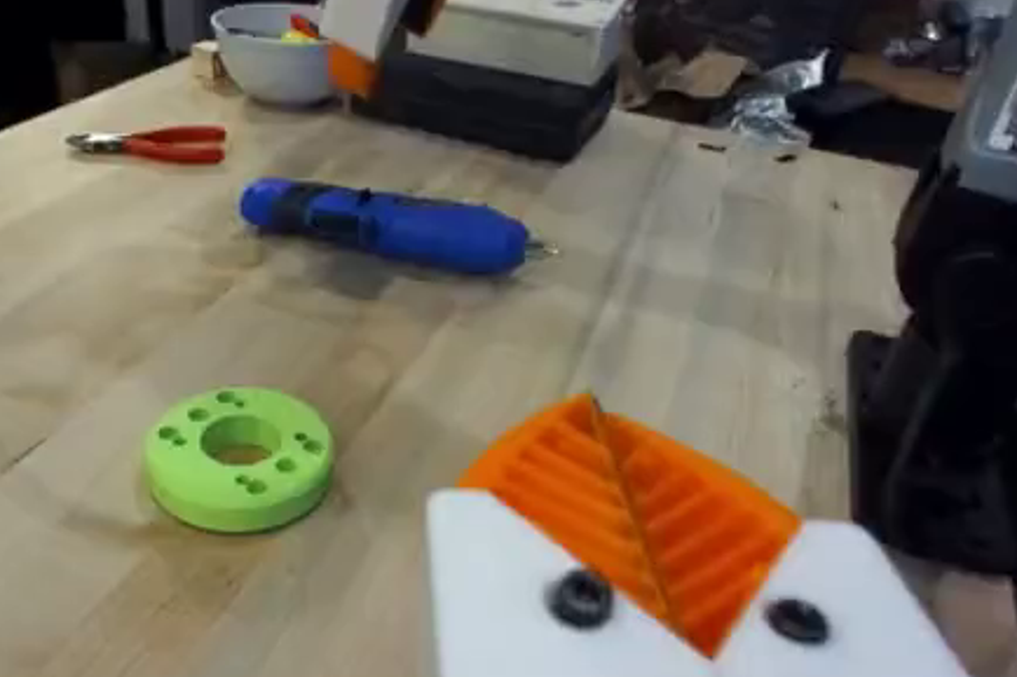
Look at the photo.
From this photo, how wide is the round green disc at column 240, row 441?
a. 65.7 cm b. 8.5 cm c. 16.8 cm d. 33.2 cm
b
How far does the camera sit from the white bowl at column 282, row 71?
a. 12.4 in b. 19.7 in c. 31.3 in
c
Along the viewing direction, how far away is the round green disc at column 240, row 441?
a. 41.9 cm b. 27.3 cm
a
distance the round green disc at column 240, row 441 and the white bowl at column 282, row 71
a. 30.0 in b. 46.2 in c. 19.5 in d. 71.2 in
c
